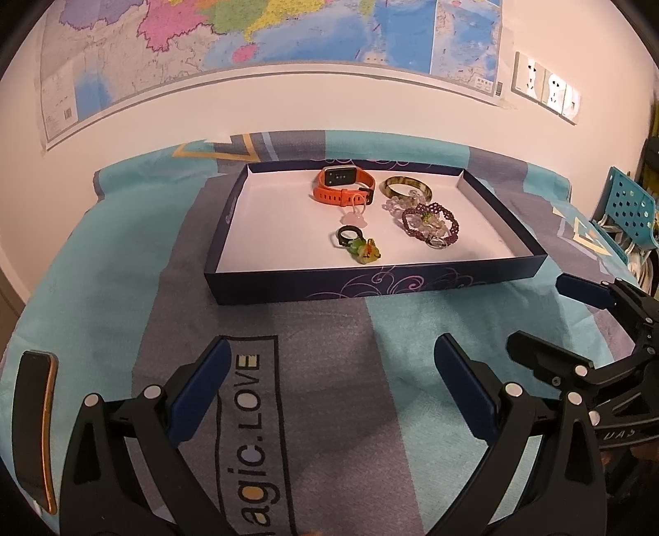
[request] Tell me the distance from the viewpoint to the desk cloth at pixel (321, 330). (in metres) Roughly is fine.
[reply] about 0.16 metres
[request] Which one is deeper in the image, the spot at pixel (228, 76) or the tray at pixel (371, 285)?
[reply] the spot at pixel (228, 76)
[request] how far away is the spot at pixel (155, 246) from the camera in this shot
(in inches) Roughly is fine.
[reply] about 8 inches
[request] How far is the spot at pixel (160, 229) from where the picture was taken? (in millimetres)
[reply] about 233 millimetres
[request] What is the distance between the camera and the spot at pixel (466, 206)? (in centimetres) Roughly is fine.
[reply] about 29 centimetres
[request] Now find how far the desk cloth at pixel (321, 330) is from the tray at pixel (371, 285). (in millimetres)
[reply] about 45 millimetres
